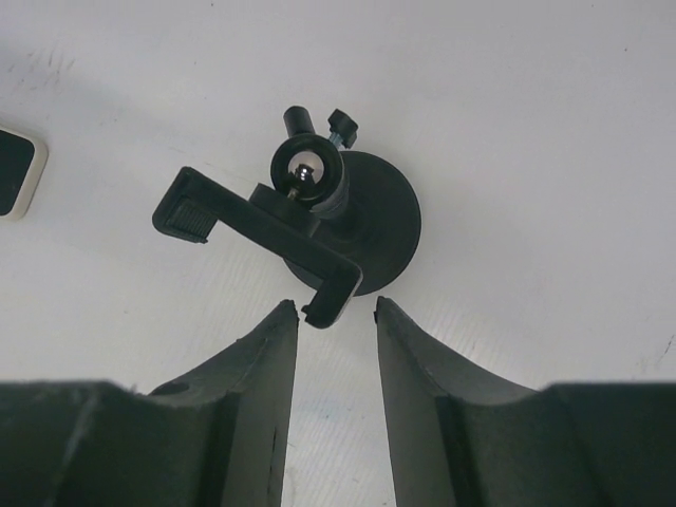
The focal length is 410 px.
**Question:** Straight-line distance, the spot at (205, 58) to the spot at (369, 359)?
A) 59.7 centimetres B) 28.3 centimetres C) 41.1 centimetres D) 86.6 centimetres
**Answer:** B

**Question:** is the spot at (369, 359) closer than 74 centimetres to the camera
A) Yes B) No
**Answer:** A

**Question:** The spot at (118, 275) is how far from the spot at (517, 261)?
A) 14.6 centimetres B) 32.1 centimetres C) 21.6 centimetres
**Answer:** B

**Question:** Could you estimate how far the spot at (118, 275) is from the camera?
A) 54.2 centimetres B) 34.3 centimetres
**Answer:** B

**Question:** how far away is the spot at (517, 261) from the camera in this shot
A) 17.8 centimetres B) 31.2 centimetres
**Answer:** B

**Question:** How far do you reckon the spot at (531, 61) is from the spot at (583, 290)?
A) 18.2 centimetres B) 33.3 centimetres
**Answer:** A

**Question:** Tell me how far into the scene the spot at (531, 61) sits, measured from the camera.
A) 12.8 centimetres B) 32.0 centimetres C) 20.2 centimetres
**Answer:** B

